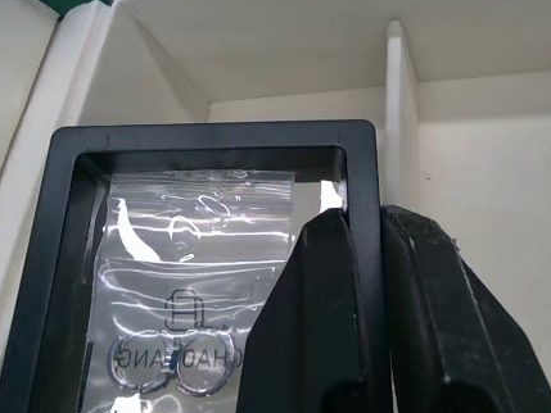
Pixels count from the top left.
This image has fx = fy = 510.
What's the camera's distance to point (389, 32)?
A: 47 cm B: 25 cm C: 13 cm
C
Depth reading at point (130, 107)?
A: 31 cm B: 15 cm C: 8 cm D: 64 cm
B
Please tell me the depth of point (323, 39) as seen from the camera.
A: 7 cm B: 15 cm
B
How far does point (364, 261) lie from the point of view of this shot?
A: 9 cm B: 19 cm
A
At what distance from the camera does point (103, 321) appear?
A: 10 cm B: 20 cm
A
